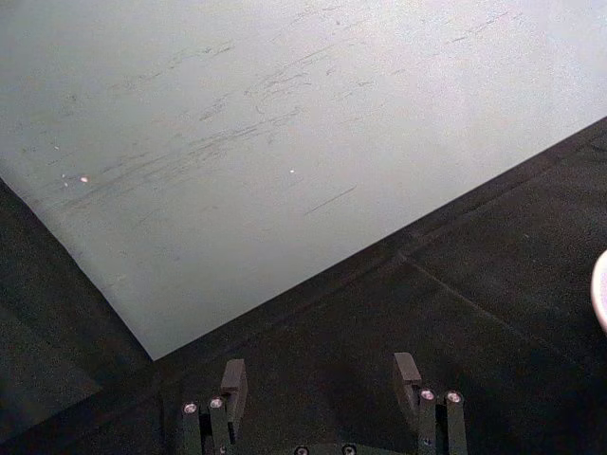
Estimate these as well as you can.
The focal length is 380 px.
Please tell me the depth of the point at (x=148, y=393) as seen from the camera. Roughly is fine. Roughly 36 centimeters.
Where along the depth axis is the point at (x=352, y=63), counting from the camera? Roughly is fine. 68 centimeters from the camera.
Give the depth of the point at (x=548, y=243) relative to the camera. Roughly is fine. 36 centimeters from the camera.
